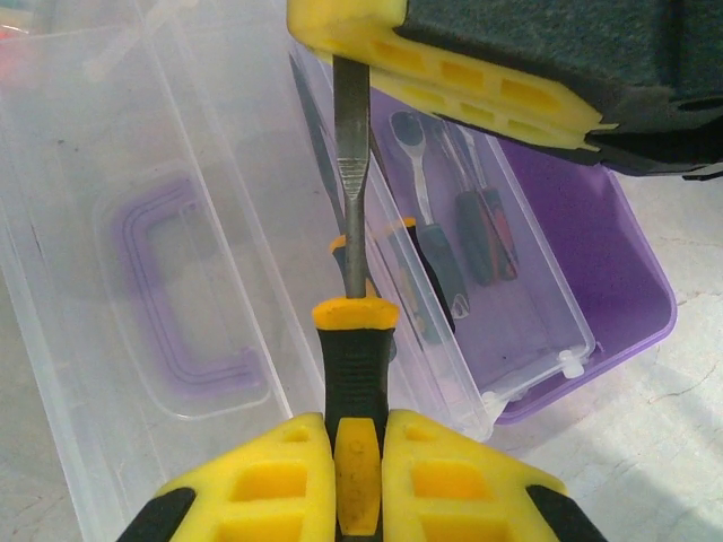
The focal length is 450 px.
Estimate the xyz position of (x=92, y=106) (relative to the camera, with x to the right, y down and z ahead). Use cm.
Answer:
(-16.5, -10.4, 27.5)

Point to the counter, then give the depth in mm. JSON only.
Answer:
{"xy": [689, 452], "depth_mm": 321}

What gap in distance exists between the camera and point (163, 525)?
5.4 cm

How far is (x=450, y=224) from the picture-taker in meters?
0.315

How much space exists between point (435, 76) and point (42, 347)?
0.828 ft

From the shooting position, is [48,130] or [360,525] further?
[48,130]

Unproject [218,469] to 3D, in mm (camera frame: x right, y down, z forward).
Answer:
(-21, 30, 67)

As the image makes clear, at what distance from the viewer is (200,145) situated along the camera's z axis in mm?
287

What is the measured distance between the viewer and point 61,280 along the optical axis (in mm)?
247

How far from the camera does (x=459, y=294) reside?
303 millimetres

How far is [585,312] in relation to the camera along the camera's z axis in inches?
11.77

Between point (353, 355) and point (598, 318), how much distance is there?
257mm

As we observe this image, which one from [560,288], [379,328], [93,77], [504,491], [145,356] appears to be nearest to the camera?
[504,491]

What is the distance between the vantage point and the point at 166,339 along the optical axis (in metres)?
0.253

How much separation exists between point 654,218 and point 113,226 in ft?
1.349

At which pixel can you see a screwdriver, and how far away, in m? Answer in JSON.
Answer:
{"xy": [357, 271], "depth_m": 0.090}

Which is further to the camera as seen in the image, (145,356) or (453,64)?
(145,356)

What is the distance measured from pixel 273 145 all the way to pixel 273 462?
261 mm

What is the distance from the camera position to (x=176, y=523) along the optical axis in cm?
5.5
